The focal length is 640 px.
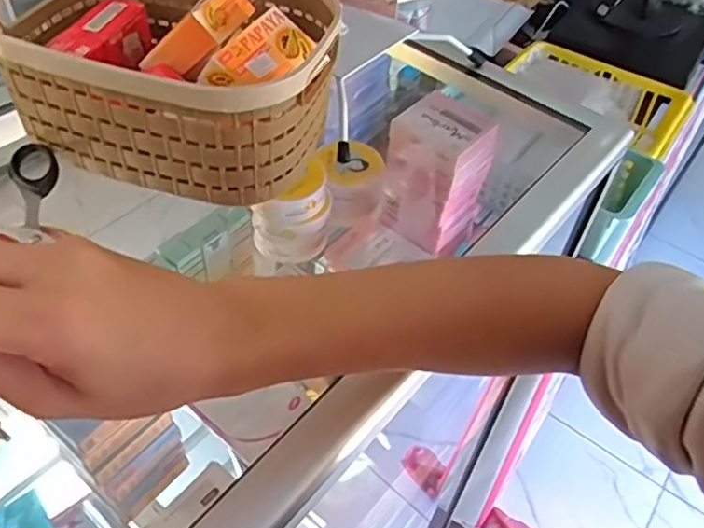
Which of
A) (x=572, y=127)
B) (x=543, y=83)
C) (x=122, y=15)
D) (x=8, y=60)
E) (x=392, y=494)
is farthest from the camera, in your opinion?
(x=392, y=494)

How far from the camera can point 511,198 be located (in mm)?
764

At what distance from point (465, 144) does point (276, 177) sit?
22.6 centimetres

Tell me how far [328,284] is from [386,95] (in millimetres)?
554

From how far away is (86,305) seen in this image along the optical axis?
0.713 ft

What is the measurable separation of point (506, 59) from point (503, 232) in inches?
16.38

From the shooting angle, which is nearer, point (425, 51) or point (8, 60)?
point (8, 60)

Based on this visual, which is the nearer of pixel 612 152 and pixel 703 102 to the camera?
pixel 612 152

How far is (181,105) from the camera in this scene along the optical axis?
36.4 centimetres

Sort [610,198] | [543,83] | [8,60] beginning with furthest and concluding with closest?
[543,83] → [610,198] → [8,60]

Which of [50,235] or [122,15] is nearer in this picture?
[50,235]

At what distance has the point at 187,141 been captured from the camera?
38.6 cm

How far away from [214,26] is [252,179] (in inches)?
4.00

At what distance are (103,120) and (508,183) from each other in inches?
19.42

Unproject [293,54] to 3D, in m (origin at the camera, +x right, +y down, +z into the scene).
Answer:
(-0.037, -0.134, 0.402)

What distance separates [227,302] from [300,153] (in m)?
0.18

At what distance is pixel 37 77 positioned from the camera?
1.270 ft

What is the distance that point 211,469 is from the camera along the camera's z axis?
19.98 inches

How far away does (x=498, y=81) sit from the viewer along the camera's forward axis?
55.5 centimetres

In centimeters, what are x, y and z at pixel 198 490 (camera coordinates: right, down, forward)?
(-11.5, 16.9, 49.8)

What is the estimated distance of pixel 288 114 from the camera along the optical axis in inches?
15.30

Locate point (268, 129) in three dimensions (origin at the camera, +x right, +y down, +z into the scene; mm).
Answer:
(-50, -82, 385)

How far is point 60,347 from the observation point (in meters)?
0.21
